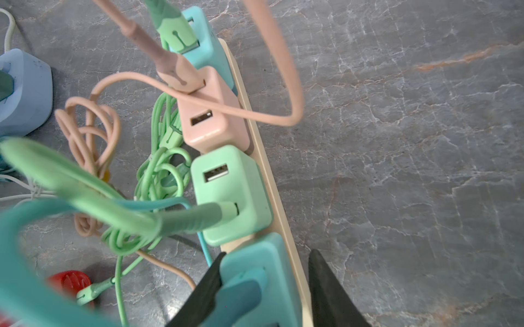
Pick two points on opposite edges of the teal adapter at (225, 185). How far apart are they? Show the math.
Actual size ≈ 4.4 cm
Edges: (214, 150), (242, 237)
Apparent size = sqrt((242 - 214)^2 + (237 - 150)^2) = 91 px
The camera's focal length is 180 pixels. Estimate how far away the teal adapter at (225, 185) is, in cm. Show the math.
Distance from the camera = focal length * actual size / apparent size = 180 * 4.4 / 91 = 8.7 cm
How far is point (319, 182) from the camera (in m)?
0.148
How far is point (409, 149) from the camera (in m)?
0.140
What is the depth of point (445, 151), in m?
0.135
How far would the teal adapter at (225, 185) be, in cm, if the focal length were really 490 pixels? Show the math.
Distance from the camera = focal length * actual size / apparent size = 490 * 4.4 / 91 = 23.7 cm
